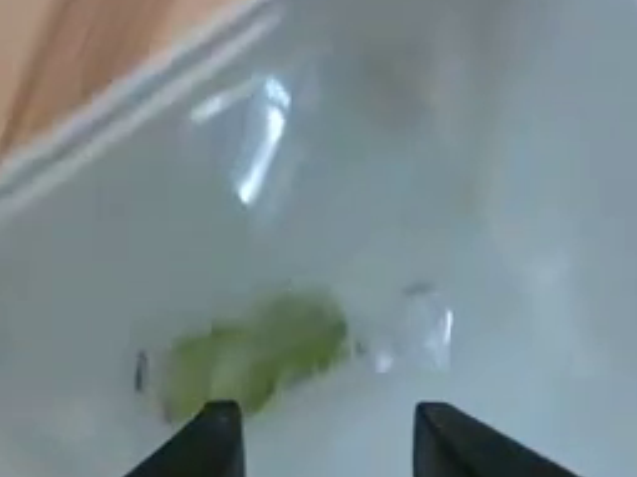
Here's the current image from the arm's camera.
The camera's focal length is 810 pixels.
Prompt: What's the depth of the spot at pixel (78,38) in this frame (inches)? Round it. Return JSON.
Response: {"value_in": 7}

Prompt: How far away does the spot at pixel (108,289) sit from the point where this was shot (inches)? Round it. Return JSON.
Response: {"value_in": 7}

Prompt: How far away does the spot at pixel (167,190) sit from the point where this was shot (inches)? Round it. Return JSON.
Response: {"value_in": 7}

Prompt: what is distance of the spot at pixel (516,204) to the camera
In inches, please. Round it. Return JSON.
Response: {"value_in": 7}

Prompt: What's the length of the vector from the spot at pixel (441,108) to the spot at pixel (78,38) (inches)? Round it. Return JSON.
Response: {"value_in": 3}

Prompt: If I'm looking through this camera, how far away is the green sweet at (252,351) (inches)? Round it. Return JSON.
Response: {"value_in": 7}

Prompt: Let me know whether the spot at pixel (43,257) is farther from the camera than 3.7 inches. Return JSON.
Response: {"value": true}

